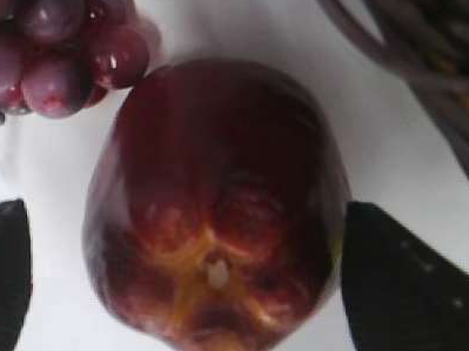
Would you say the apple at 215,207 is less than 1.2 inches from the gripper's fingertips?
yep

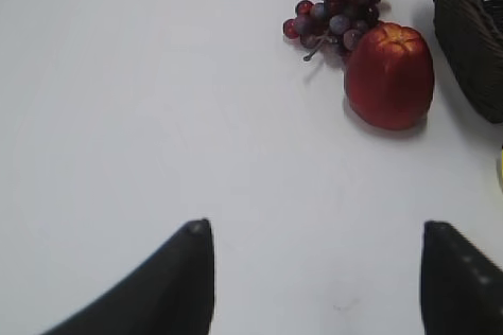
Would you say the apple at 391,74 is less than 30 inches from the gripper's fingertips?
yep

